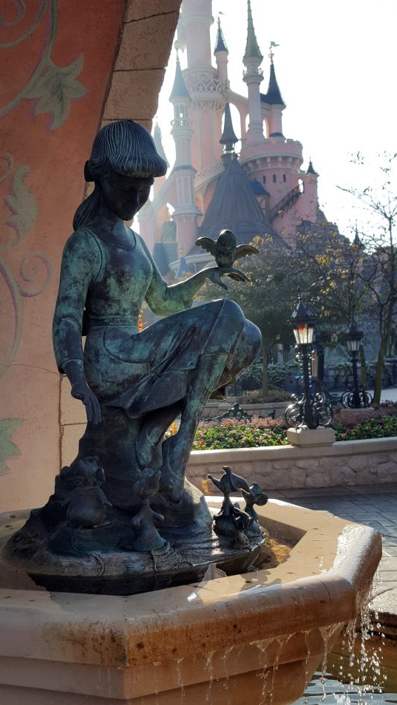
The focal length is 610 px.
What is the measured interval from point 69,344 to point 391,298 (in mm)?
14495

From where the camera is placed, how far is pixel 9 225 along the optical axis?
3851 millimetres

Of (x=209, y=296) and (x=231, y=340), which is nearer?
(x=231, y=340)

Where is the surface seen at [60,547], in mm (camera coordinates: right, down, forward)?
(-465, 658, 2060)

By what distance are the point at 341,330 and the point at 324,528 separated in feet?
74.6

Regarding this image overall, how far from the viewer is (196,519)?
2331 millimetres

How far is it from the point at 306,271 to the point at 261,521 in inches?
774

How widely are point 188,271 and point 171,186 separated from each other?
18205mm

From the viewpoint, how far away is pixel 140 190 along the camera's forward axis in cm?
251

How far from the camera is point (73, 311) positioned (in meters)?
2.32

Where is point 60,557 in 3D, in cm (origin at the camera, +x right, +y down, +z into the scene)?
(-45, 67, 200)

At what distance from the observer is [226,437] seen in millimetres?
9462

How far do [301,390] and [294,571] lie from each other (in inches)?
759

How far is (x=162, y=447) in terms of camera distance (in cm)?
231

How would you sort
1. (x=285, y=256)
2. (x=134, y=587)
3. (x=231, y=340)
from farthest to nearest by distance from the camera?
(x=285, y=256) → (x=231, y=340) → (x=134, y=587)

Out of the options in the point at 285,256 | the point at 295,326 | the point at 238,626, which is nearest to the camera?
the point at 238,626

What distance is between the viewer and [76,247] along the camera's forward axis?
2.41m

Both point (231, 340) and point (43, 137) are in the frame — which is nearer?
point (231, 340)

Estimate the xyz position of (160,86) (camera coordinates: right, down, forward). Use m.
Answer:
(-0.21, -1.52, 3.53)

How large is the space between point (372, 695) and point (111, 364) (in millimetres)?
1973

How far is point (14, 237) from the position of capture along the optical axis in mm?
3879

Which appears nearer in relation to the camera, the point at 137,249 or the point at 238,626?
the point at 238,626

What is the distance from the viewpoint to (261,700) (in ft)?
5.54
